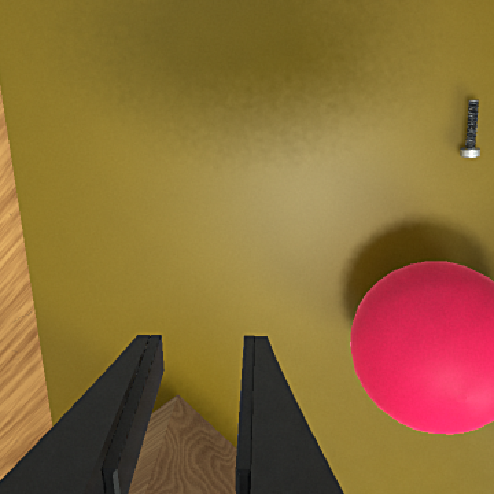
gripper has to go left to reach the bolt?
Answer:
no
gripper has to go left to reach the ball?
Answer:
no
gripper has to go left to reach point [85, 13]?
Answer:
yes
